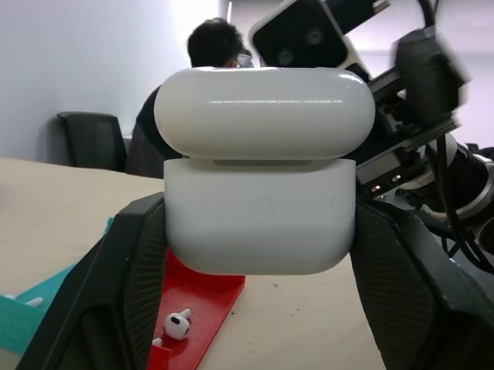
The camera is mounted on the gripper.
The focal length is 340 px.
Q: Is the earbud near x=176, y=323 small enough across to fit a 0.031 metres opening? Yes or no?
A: Yes.
